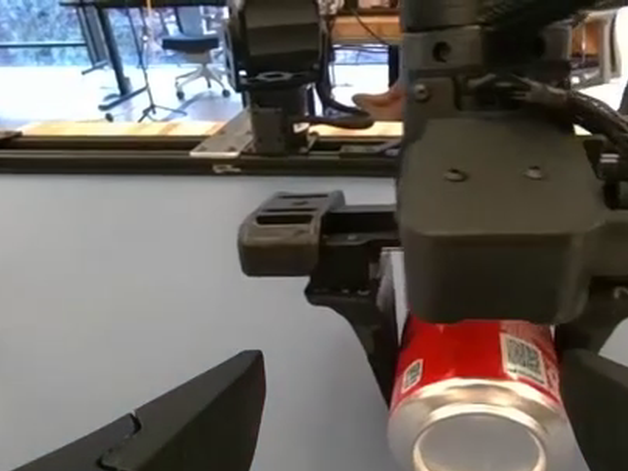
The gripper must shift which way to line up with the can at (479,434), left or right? Right.
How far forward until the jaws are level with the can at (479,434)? 4.8 centimetres.
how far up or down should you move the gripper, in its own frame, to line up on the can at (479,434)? Down 5.1 centimetres.
